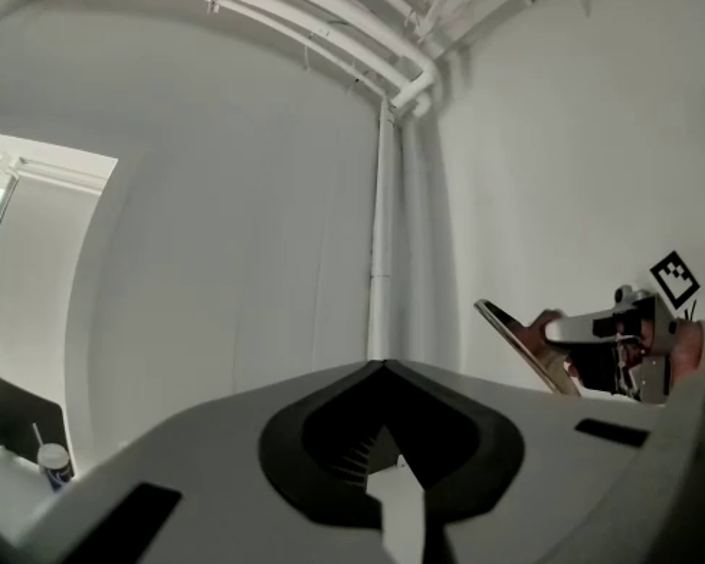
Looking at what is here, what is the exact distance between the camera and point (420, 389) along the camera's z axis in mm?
80

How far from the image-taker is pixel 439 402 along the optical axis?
0.231ft

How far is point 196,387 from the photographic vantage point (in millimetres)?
521

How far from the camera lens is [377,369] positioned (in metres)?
0.10
